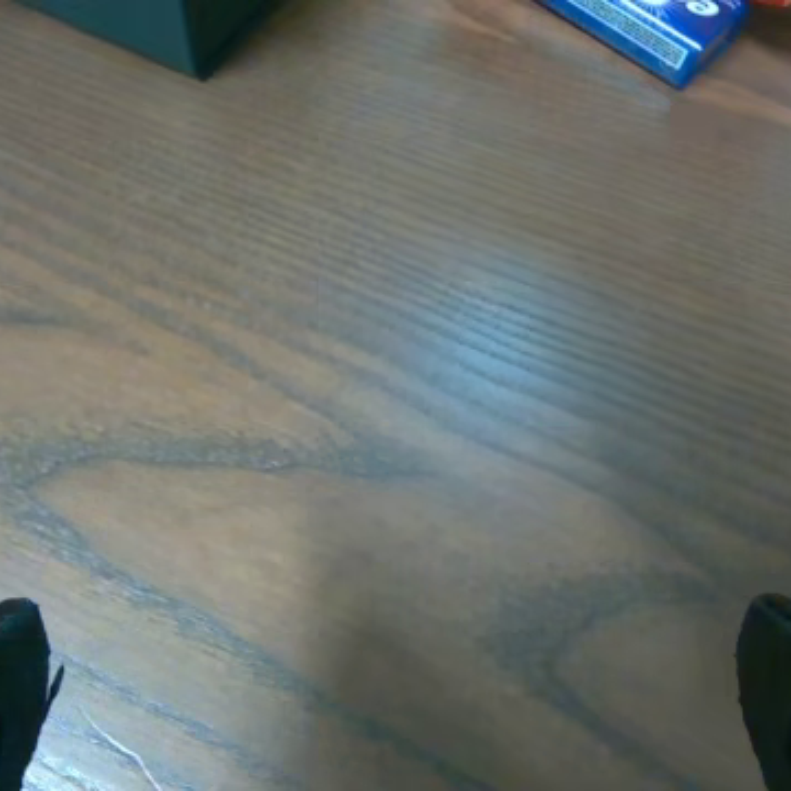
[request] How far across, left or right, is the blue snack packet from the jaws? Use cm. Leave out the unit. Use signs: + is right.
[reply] 10.2
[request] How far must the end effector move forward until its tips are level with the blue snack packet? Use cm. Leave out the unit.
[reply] 21.6
